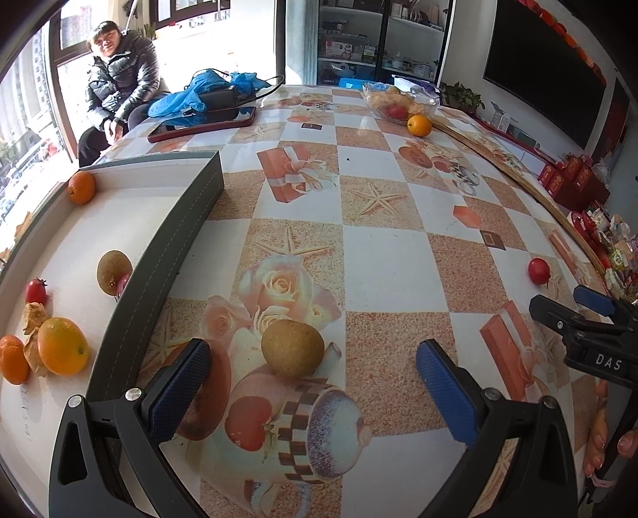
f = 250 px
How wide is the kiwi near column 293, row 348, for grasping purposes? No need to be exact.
Something like 3 centimeters.
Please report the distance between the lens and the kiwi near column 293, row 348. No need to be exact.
Somewhere near 10 centimeters.
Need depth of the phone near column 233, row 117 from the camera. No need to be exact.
Close to 28 centimeters.
